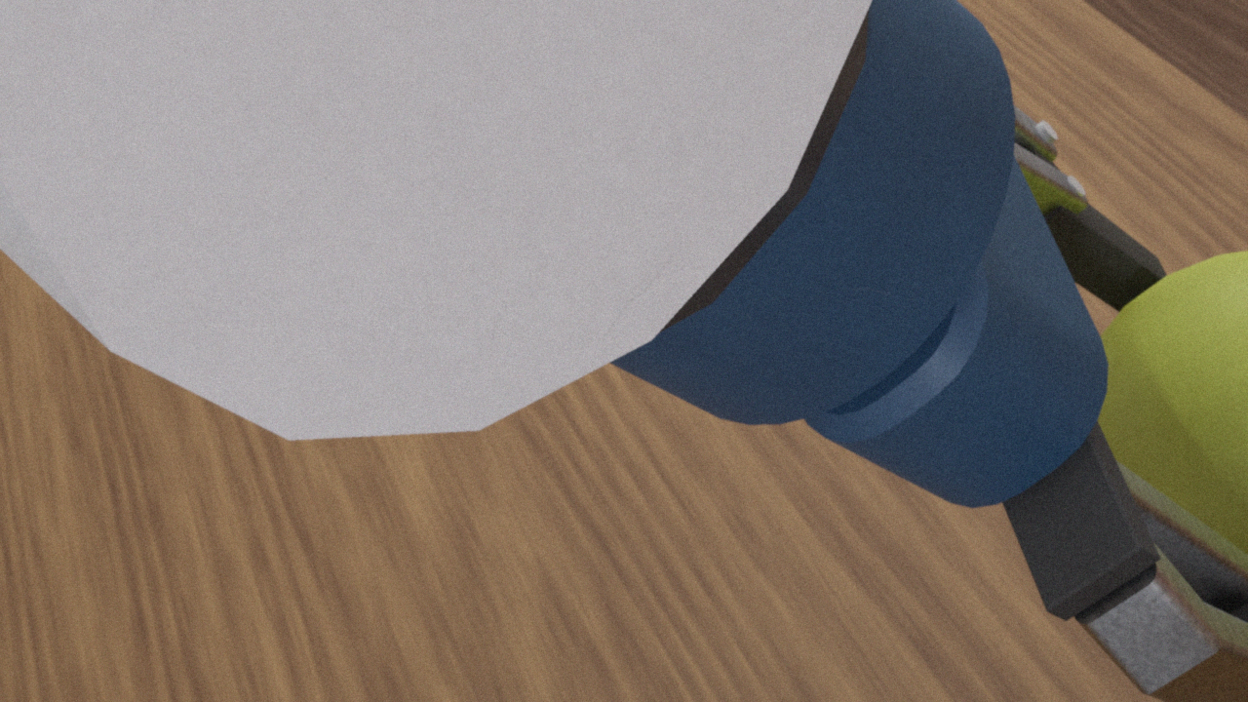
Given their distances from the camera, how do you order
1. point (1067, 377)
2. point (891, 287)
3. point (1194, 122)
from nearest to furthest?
point (891, 287) → point (1067, 377) → point (1194, 122)

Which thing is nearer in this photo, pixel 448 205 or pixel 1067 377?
pixel 448 205

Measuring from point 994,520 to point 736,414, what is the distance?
0.25m

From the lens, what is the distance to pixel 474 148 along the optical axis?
0.710ft

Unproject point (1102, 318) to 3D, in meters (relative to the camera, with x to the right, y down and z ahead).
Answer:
(0.135, -0.009, 0.612)

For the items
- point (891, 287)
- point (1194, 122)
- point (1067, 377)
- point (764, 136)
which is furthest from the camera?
point (1194, 122)

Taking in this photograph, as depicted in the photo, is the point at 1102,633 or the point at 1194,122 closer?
the point at 1102,633

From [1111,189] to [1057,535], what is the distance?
374 millimetres

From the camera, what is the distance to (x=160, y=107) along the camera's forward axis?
19.4cm

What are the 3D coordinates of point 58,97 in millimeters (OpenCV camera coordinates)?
(-49, -22, 188)

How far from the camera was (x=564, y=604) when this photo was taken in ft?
1.76

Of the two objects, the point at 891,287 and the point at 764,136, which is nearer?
the point at 764,136

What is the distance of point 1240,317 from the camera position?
372mm

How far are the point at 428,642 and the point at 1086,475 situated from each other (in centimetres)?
25.1

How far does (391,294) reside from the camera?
0.22 meters

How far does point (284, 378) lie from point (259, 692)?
0.32 metres

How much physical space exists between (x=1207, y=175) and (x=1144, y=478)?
0.32m

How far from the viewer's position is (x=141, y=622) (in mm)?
551

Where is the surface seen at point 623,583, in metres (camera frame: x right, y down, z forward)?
(0.000, 0.058, 0.540)

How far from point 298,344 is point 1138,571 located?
0.478 feet

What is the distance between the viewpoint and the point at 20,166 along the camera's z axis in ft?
0.62

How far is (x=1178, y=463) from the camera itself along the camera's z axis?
0.37 meters

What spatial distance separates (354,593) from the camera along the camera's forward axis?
550mm
